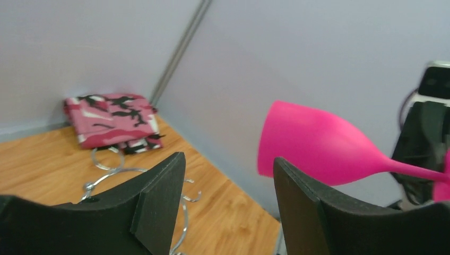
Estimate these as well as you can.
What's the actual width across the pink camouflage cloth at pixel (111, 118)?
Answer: The pink camouflage cloth at pixel (111, 118): about 23.8 centimeters.
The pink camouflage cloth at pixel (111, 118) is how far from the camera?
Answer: Close to 67.1 centimeters.
